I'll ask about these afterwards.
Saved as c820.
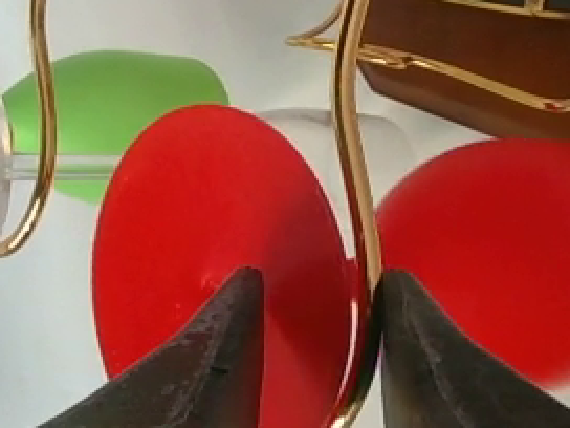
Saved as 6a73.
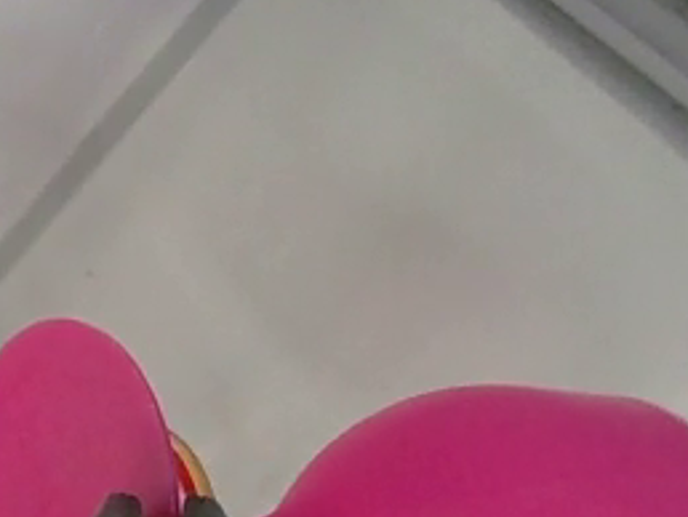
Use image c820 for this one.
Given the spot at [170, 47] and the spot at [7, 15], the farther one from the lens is the spot at [7, 15].
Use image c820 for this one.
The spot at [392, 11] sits 455 mm from the camera.
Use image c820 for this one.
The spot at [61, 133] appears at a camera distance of 367 mm.
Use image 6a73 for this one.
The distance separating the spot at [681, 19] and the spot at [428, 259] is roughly 154 mm.
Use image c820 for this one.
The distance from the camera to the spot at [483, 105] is 416 mm.
